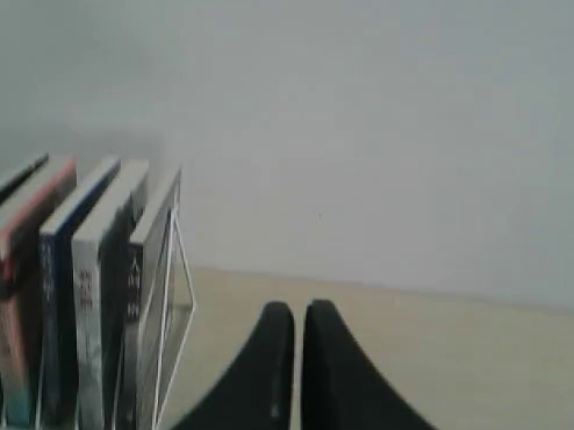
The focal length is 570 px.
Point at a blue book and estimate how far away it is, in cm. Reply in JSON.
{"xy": [58, 284], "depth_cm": 42.9}
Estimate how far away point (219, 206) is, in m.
0.70
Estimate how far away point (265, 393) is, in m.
0.08
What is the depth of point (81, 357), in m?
0.46
